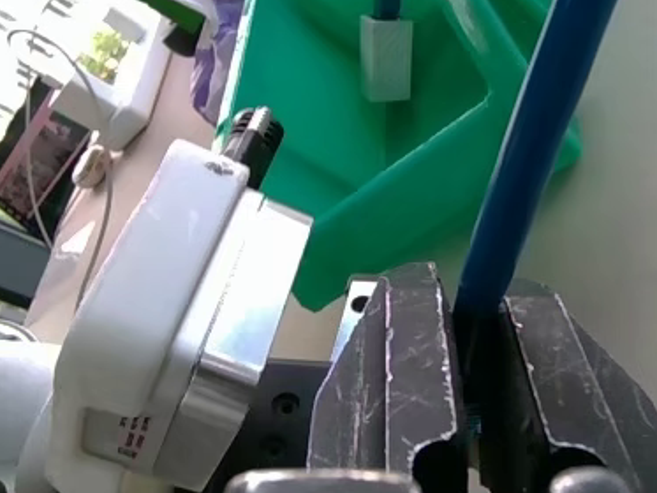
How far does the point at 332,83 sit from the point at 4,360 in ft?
0.580

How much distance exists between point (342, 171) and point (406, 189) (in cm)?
6.0

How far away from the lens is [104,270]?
0.295ft

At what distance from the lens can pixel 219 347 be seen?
87mm

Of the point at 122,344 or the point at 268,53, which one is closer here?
the point at 122,344

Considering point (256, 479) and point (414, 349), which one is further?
point (414, 349)

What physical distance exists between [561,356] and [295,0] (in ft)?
0.913

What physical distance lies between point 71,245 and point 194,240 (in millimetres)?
664

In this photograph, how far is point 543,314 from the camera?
0.263 ft

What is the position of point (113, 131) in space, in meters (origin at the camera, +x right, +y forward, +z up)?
(-0.193, 0.660, 0.104)

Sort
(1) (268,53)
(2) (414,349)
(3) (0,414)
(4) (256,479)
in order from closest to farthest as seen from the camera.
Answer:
(4) (256,479) → (2) (414,349) → (3) (0,414) → (1) (268,53)

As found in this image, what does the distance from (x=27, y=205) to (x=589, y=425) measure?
3.303 ft

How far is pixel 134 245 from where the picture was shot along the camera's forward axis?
0.092 m

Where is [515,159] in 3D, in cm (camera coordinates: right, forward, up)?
(1.9, 7.1, 0.9)

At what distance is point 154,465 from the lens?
10.0cm

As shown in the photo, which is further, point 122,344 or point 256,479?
point 122,344

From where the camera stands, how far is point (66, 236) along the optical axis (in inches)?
29.39

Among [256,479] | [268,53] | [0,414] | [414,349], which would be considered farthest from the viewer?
[268,53]

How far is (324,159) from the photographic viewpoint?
0.279m

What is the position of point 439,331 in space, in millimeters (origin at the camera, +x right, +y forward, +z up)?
(12, 77, -9)

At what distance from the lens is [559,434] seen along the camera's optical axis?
0.062m

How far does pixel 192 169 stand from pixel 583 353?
5.8cm

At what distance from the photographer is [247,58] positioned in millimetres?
283
